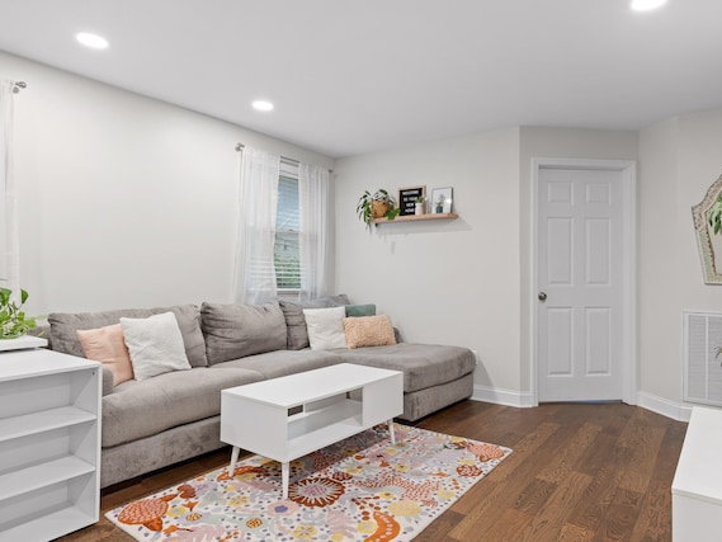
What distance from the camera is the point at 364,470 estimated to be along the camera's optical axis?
2641 millimetres

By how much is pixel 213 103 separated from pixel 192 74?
517 mm

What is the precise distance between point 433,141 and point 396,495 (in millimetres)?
3295

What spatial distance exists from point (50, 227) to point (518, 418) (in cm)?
358

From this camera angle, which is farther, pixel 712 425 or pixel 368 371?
pixel 368 371

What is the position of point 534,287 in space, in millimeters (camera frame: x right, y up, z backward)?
(1528, -145, -4043)

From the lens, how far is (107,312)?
308cm

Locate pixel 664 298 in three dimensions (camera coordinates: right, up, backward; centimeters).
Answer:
(251, -23, -377)

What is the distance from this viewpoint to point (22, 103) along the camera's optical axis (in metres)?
2.89

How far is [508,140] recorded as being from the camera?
4093 millimetres

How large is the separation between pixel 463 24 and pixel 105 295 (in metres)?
2.84

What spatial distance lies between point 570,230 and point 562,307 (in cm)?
70

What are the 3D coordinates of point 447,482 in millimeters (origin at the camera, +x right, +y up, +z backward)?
(464, -1136, -2484)

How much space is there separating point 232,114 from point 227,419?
2.50 m

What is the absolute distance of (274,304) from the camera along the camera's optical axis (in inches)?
164

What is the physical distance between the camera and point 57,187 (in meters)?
3.04

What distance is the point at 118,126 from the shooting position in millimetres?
3355

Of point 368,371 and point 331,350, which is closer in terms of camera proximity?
point 368,371

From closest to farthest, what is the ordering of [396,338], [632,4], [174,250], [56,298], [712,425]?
[712,425], [632,4], [56,298], [174,250], [396,338]

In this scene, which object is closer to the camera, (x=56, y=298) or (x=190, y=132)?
(x=56, y=298)

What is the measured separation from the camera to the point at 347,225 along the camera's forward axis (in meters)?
5.16

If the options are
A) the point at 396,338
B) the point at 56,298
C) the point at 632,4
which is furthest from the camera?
the point at 396,338

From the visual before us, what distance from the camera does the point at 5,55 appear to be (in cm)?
284
